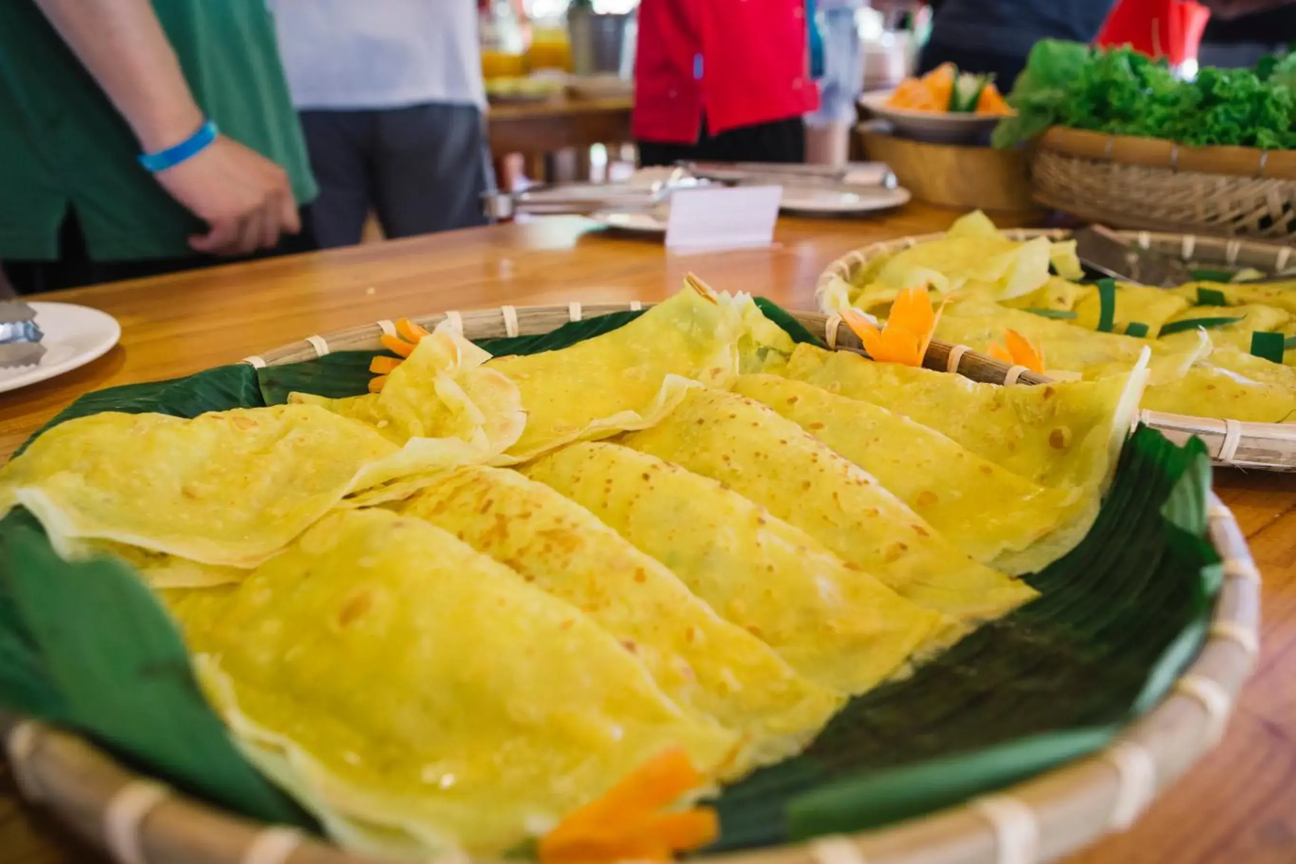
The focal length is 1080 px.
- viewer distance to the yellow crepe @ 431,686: 32 centimeters
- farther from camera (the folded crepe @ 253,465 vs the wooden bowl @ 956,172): the wooden bowl
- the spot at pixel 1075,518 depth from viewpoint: 39 centimeters
